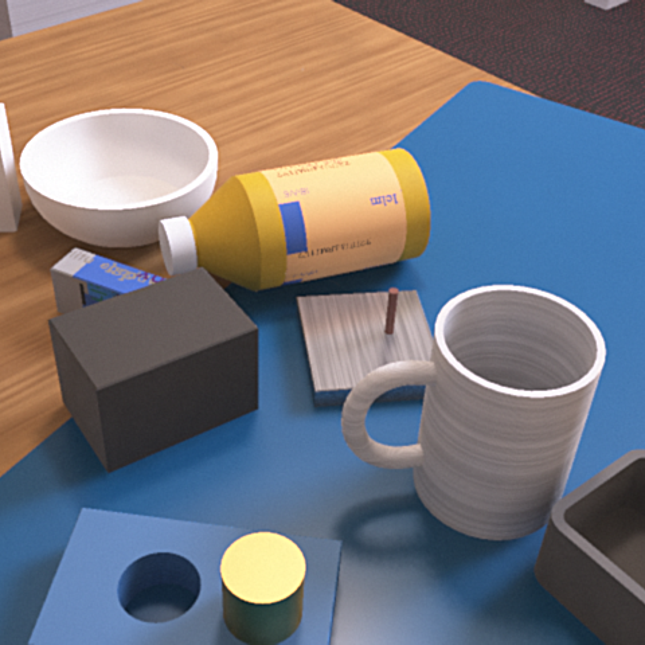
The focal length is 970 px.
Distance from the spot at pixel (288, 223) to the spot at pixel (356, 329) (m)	0.066 metres
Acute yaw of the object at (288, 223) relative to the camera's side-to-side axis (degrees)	21 deg
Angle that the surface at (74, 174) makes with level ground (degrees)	50 deg
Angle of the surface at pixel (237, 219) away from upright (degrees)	42 deg
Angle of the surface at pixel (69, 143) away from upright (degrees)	10 deg
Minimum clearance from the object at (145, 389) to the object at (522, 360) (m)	0.061 metres
